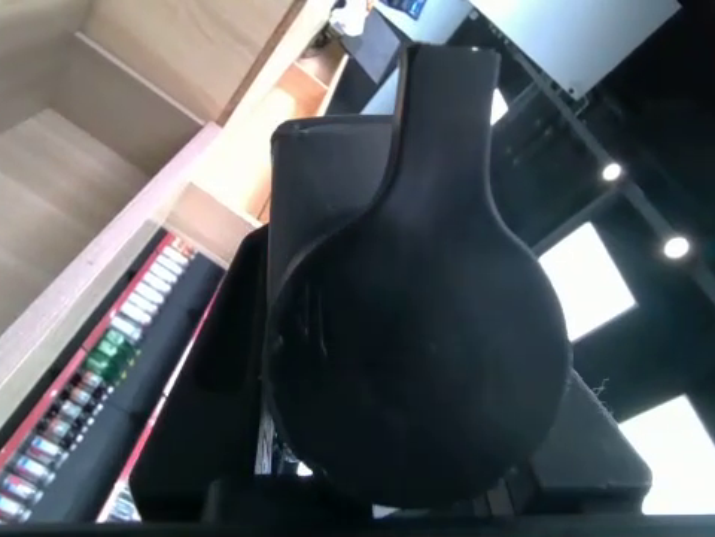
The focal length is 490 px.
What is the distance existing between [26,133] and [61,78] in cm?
10.7

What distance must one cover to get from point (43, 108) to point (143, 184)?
20.6 cm

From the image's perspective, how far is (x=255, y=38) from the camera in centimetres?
72.4

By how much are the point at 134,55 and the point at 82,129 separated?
16.2cm

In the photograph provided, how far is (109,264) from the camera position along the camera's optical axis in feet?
1.65

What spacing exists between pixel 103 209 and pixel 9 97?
201mm

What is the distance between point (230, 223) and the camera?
3.035 feet

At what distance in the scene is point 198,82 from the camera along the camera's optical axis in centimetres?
75.9

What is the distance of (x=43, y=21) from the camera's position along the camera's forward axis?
61.9cm

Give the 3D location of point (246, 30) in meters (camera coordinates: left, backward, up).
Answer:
(0.168, -0.718, 0.360)

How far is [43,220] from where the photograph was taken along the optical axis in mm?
645

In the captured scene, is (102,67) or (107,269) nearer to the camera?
(107,269)

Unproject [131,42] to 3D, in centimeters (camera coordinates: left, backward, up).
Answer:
(35.3, -72.5, 35.5)

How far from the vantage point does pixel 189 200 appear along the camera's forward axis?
895 millimetres

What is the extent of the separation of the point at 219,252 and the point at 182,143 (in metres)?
0.25

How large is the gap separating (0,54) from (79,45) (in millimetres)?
156

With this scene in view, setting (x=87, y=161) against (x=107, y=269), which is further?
(x=87, y=161)

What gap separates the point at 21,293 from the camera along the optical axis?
1.855ft

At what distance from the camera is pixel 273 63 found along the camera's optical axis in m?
0.82

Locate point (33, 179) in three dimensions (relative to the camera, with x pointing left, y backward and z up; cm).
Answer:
(48.1, -67.4, 13.2)
